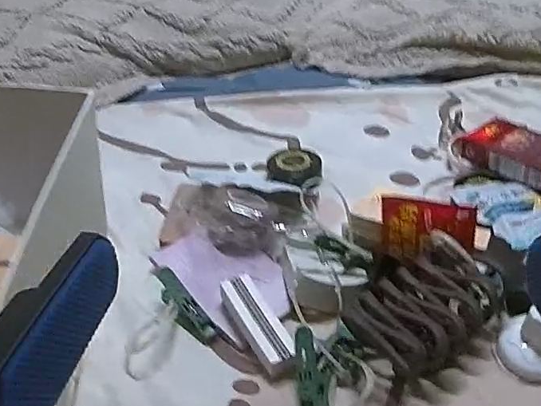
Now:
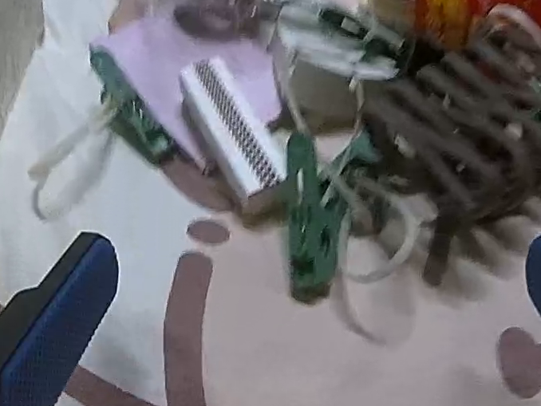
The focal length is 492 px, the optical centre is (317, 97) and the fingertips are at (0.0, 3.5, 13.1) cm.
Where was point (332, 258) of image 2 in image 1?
[325, 400]
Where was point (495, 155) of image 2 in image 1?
[425, 337]
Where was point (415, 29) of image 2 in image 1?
[381, 244]
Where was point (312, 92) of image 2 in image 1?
[309, 296]
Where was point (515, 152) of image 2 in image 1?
[437, 335]
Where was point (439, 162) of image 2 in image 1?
[388, 344]
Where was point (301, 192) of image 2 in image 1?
[305, 362]
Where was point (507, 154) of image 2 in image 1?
[433, 336]
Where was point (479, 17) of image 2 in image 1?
[425, 235]
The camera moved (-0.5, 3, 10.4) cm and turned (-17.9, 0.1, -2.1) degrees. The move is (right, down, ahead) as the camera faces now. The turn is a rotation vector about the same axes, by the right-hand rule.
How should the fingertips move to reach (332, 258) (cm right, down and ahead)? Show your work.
In image 1: (325, 400)
Lens distortion: too large to triangulate
Depth ≈ 15.3 cm
Right of the camera ≈ 0.5 cm
Down from the camera ≈ 5.2 cm
Offset = (right, down, depth) − fingertips = (0.5, 5.2, 15.3) − (0.0, 3.5, 13.1) = (0.5, 1.7, 2.2) cm
If I closed now, would that point be between the fingertips? no
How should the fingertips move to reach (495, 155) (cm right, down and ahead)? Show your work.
In image 1: (425, 337)
Lens distortion: significant, but it mostly cancels in the depth
Without the rotation = (425, 337) rotated by (17.9, -0.1, 2.1) degrees = (409, 170)
Shift in x = 409 − 495 = -86 px
Pixels from centre = 409 − 317 = 92 px
Depth = (focal length × move right − pixels from centre × move ahead) / shift = (492 × (-0.5) − 92 × 10.4) / (-86) = (-246 − 956.8) / (-86) = -1202.8 / (-86) = 14.0 cm
Right of the camera ≈ 5.3 cm
Down from the camera ≈ 1.7 cm
Offset = (right, down, depth) − fingertips = (5.3, 1.7, 14.0) − (0.0, 3.5, 13.1) = (5.3, -1.8, 0.9) cm
If I closed now, would that point be between the fingertips? no
